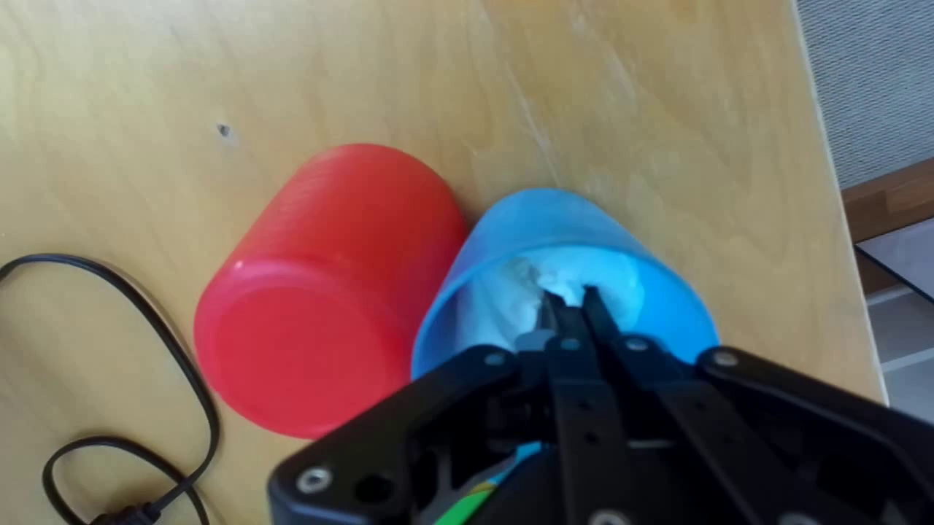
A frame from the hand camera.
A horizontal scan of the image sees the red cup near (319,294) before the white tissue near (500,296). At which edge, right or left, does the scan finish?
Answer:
right
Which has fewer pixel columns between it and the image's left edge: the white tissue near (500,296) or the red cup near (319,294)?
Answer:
the red cup
